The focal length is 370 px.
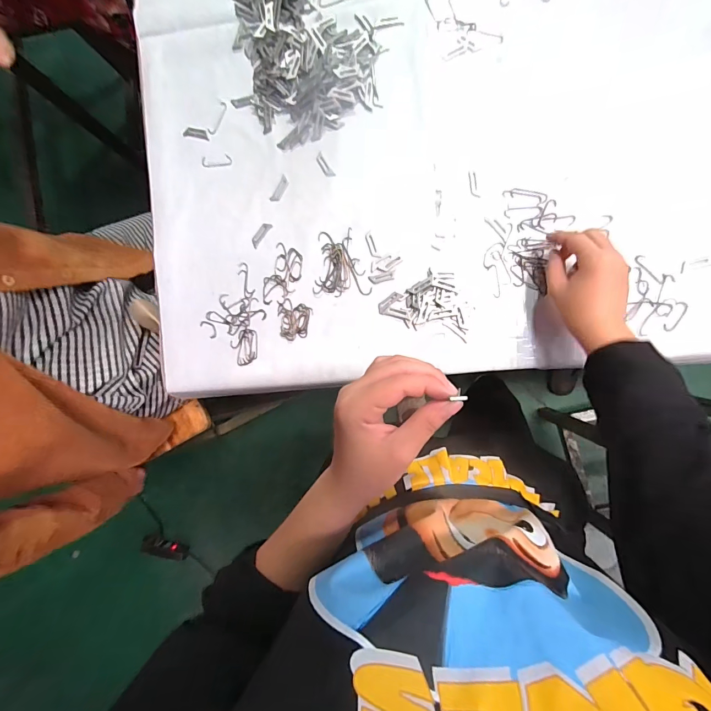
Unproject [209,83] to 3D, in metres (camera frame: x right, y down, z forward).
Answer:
(-0.190, -0.354, 0.484)

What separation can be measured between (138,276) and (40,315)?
0.609ft

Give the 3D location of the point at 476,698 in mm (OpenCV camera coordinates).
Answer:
(51, 144, 156)

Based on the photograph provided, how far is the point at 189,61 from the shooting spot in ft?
1.592

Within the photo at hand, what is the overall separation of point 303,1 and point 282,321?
40.0cm

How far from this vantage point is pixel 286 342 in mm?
471

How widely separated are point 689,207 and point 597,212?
0.095 m

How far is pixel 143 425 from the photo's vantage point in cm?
55.4

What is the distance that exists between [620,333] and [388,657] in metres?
0.330

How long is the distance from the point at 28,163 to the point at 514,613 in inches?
60.64

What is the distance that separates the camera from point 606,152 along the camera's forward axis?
415mm

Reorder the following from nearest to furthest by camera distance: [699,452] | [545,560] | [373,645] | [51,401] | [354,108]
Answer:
[373,645] < [545,560] < [699,452] < [51,401] < [354,108]

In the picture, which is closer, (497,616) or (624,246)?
(497,616)

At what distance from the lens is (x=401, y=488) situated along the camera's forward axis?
0.342 m

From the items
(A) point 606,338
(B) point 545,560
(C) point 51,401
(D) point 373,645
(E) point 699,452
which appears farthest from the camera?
(C) point 51,401

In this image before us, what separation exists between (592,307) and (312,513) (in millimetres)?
311

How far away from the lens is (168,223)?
487 mm

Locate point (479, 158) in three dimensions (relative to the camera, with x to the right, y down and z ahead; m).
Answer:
(0.145, -0.232, 0.437)

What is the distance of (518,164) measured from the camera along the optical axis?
0.431 metres

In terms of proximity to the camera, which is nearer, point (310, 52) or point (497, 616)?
point (497, 616)

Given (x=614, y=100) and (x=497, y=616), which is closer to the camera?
(x=497, y=616)

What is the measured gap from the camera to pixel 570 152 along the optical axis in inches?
16.58

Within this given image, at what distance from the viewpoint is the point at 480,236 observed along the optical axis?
17.28 inches
